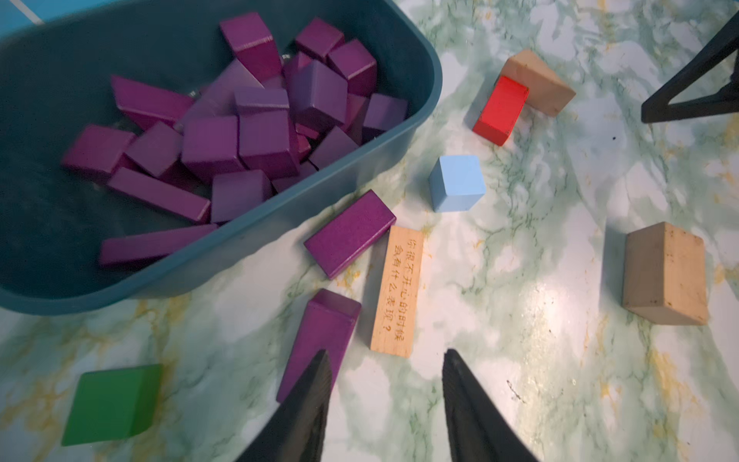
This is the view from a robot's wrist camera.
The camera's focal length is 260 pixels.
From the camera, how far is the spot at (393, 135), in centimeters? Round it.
15 centimeters
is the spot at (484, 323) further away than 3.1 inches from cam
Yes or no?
yes
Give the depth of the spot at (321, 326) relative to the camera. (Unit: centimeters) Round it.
15 centimeters
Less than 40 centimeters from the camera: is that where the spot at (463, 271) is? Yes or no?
yes
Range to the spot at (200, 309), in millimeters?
165 millimeters
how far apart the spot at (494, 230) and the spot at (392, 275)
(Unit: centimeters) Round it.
9 centimeters
